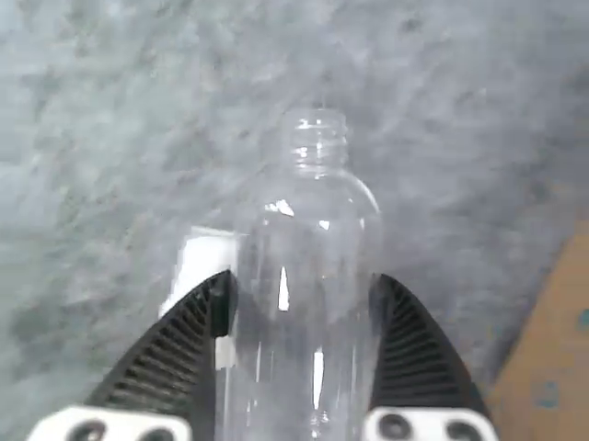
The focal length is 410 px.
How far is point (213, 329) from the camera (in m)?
0.111
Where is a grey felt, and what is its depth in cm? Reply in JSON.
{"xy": [142, 107], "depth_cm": 13.5}
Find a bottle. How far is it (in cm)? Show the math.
Pixel: (306, 333)
Edge pixels: (235, 271), (371, 282)
Apparent size = sqrt((371 - 235)**2 + (282 - 271)**2) = 136 px
True size ~ 4.5 cm
Distance = focal length * true size / apparent size = 410 * 4.5 / 136 = 13.6 cm
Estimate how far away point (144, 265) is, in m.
0.136
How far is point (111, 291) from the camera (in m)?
0.137
